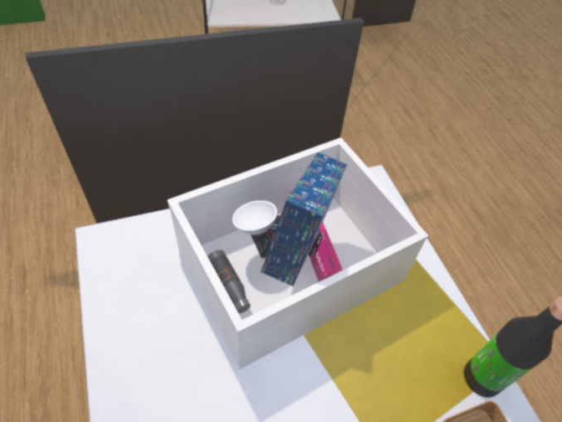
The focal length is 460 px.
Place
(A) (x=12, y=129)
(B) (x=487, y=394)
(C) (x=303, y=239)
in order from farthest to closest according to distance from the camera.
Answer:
(A) (x=12, y=129) > (B) (x=487, y=394) > (C) (x=303, y=239)

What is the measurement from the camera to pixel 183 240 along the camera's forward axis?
35.26 inches

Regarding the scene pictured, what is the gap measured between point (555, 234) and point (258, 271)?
1692mm

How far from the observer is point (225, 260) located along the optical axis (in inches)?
37.56

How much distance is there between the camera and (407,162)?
2.295m

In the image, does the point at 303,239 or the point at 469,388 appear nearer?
the point at 303,239

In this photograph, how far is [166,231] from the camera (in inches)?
41.19

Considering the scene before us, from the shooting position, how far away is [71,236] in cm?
191.9

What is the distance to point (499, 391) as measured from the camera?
819 millimetres

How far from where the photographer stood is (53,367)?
1.588 meters

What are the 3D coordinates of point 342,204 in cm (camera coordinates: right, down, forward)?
(14.8, -1.5, 109.9)

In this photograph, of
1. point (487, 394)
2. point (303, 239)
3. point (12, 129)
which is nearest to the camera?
point (303, 239)

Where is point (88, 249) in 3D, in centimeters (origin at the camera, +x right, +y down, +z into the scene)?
(-41.1, 8.3, 100.6)

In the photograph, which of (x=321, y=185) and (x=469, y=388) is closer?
(x=321, y=185)

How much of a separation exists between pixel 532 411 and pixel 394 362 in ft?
0.871

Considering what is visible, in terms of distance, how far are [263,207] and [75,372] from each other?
1073 millimetres

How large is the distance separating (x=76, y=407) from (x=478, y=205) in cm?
183.7

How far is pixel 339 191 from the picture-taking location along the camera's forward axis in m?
1.090

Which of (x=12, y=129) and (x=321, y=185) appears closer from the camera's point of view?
(x=321, y=185)

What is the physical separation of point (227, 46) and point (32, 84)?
1.856 meters

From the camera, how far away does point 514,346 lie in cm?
70.8

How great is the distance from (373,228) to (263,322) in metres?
0.373

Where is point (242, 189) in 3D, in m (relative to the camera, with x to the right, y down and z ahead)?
(-0.080, -0.044, 0.953)
